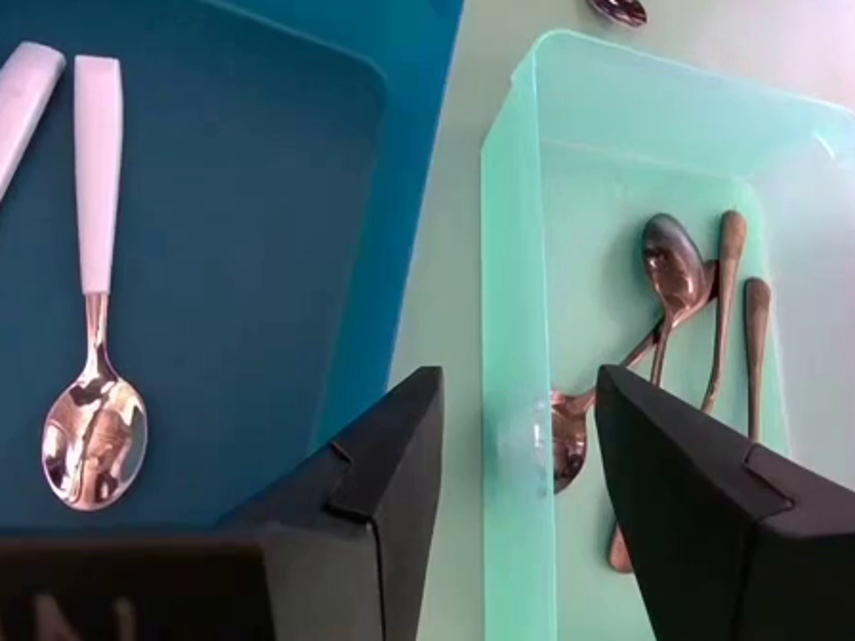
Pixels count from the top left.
**If the photo were rotated a quarter turn counterclockwise, would the dark-teal tray near (231,182) end up nearer the bottom or top? Answer in JSON.**
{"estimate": "bottom"}

**To push the mint tray near (707,145) off the farther of the photo's left and right edges, which side of it do I poke, right or left? Answer in JSON.**
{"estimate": "right"}

**If the arm reached for the image centre instead of the dark-teal tray near (231,182), which way would it need to shift to reach the dark-teal tray near (231,182), left or right? Answer in JSON.**
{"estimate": "left"}

